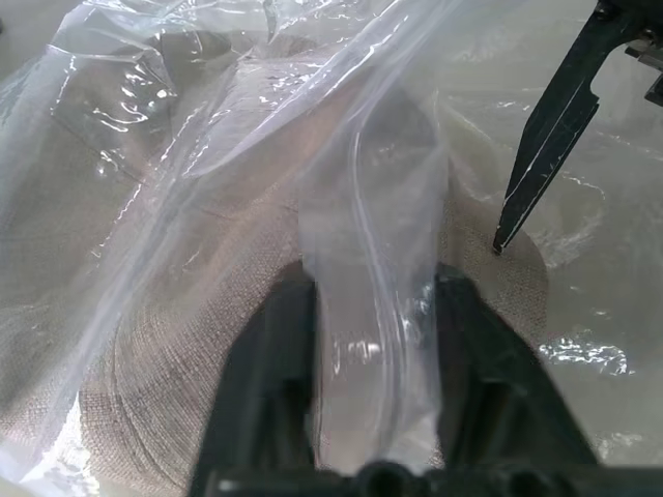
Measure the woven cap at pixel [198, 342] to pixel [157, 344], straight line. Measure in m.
0.012
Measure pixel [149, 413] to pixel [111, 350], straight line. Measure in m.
0.024
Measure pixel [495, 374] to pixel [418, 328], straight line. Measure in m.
0.020
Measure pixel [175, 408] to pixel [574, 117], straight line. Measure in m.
0.139
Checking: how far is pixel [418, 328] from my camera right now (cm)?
8.3
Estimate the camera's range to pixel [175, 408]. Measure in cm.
9.9
